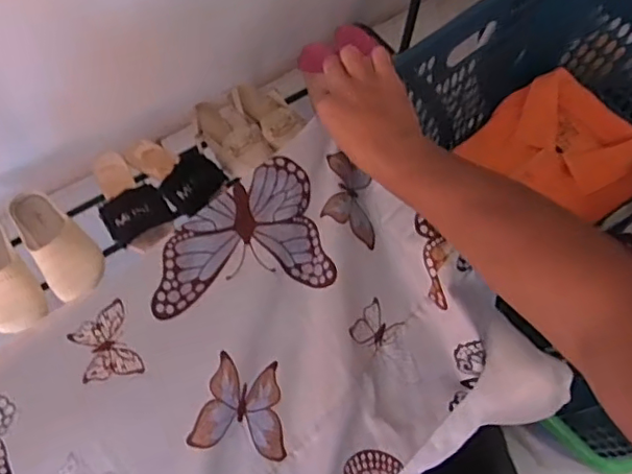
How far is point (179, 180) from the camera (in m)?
1.093
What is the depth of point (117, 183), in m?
1.073
